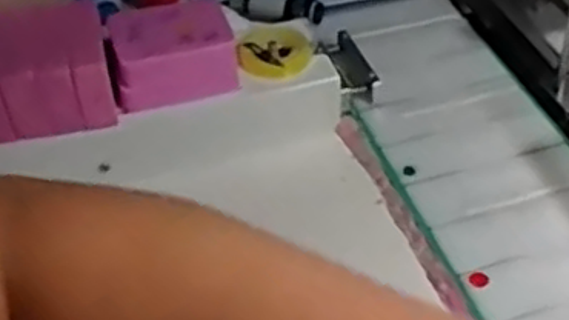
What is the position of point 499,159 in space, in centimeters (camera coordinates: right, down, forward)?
(13.2, -0.1, 55.5)

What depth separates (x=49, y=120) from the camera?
53.0cm

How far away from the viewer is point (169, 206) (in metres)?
0.291

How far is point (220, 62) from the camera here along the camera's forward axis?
543 millimetres

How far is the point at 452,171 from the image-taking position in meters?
0.553

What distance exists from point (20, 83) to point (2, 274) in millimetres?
254

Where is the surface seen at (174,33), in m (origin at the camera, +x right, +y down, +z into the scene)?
(-0.064, -0.075, 0.555)

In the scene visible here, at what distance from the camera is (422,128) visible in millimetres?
584

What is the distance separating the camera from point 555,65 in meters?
0.600

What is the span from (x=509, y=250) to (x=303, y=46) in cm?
18.5

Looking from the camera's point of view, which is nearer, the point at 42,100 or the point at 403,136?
the point at 42,100

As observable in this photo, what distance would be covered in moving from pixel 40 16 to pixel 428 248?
9.83 inches

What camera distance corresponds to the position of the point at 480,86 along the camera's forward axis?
61.0cm

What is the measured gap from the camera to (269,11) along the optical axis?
0.666 m

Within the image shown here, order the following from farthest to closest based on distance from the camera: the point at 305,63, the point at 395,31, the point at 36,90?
the point at 395,31, the point at 305,63, the point at 36,90

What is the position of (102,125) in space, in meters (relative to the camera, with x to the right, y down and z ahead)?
(-0.102, -0.019, 0.535)

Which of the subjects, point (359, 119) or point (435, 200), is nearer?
point (435, 200)

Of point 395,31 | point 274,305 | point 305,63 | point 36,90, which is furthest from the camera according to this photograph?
point 395,31

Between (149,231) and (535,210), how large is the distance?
0.307 m

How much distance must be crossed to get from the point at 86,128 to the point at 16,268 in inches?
10.53

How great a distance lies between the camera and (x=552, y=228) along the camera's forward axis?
20.18 inches

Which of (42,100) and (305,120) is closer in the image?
(42,100)
